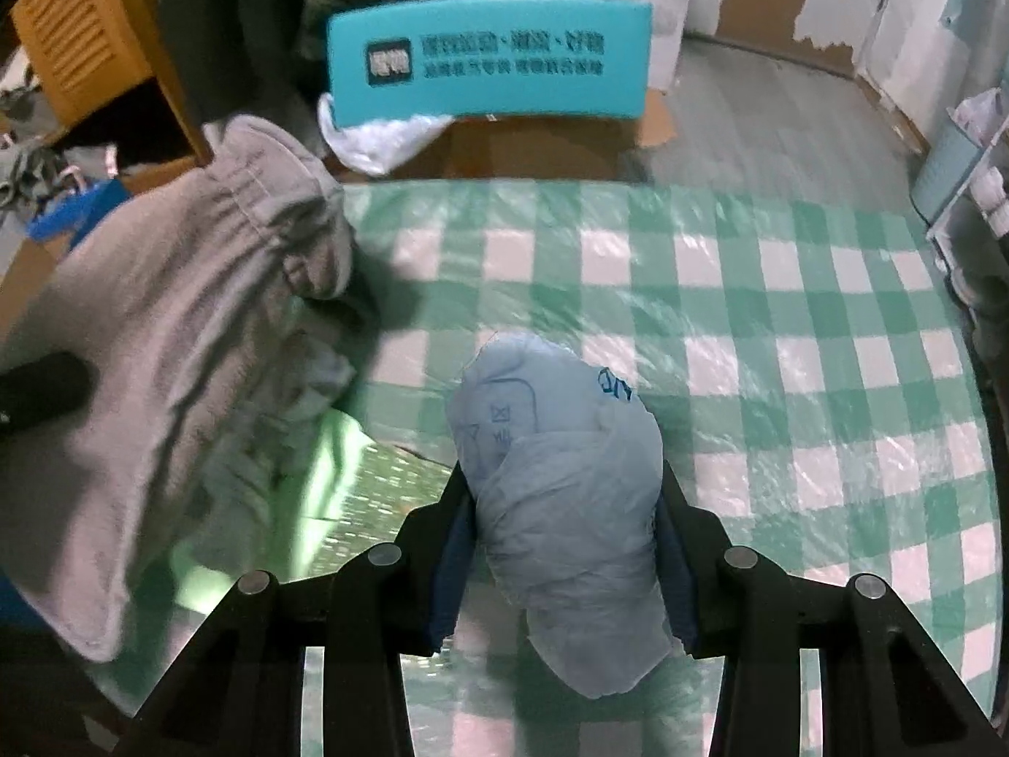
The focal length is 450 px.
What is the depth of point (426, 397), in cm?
24.2
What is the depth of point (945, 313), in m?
0.243
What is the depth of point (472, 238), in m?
0.277
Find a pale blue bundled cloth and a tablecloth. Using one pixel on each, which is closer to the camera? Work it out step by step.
Pale blue bundled cloth: at (560, 471), depth ≈ 9.0 cm
Tablecloth: at (764, 325), depth ≈ 25.9 cm
Comparison: 9.0 < 25.9
Answer: pale blue bundled cloth
